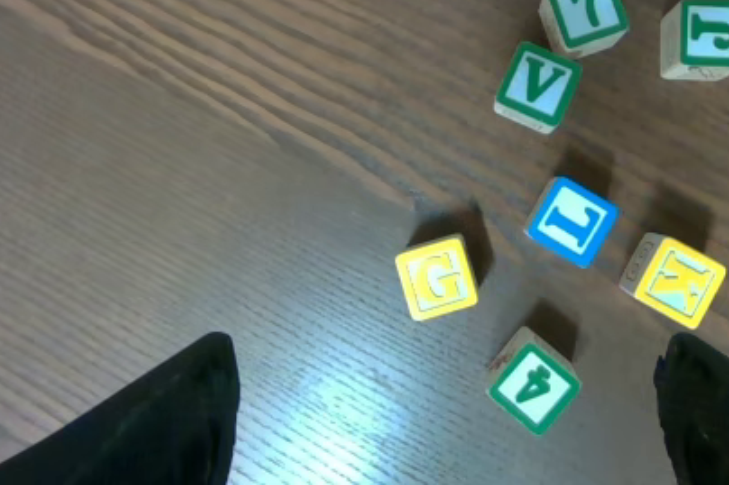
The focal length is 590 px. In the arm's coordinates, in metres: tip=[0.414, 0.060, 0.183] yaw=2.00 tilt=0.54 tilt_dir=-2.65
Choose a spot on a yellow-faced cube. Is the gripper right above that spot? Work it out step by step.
Yellow-faced cube: pixel (435, 276)
Spot straight below the gripper: (453, 270)
Gap right in the picture ≈ -0.008 m
Gap up in the picture ≈ -0.002 m
Picture right, in the arm's axes = (cos(yaw), sin(yaw)) = (cos(2.00), sin(2.00)) = (-0.416, 0.909)
Picture up, in the arm's axes = (-sin(yaw), cos(yaw)) = (-0.909, -0.416)
Move = gap right × picture right + gap up × picture up = -0.008 × (-0.416, 0.909) + (-0.002) × (-0.909, -0.416) = (0.005, -0.006) m
Target = tip + move = (0.414, 0.060) + (0.005, -0.006) = (0.419, 0.054) m
Length of the move = √(0.005² + (-0.006)²) = 0.008 m
Lined up (within 0.02 m)? 0.008 < 0.02, so yes
